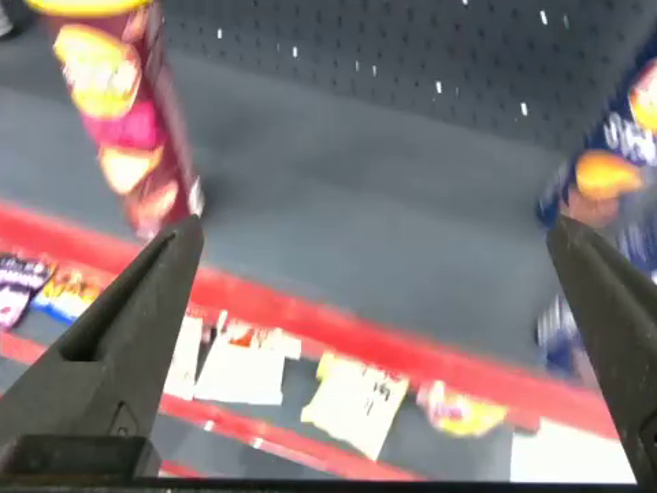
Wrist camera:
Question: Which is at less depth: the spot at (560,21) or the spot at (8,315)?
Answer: Of the spot at (560,21) and the spot at (8,315), the one in front from the camera's view is the spot at (560,21).

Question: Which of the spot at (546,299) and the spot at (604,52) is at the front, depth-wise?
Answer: Of the spot at (546,299) and the spot at (604,52), nearest the camera position is the spot at (546,299).

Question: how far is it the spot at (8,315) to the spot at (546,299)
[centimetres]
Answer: The real-world distance between the spot at (8,315) and the spot at (546,299) is approximately 83.7 cm.

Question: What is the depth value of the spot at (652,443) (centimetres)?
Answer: In camera coordinates, the spot at (652,443) has a depth of 8.0 cm.

